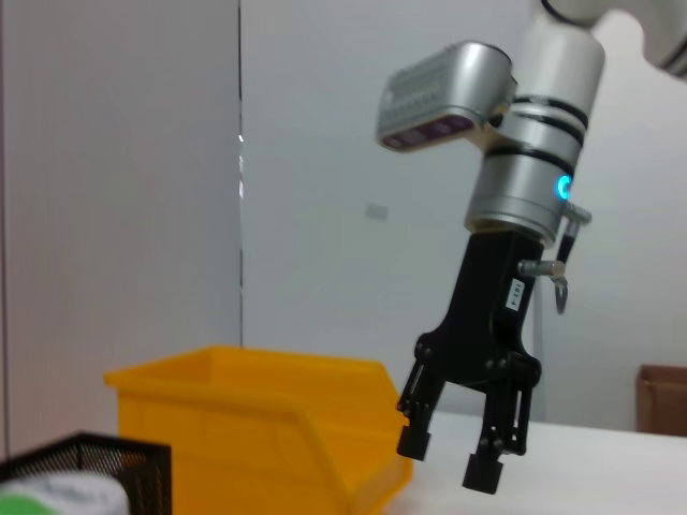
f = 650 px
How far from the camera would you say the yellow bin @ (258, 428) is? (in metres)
0.465 m.
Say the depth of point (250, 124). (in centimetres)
93.2 cm.
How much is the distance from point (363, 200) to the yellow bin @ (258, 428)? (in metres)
0.479 m.
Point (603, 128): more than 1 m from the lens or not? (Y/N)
Y.
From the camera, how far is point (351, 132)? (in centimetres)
89.0 cm.
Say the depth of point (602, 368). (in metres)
2.408 m.
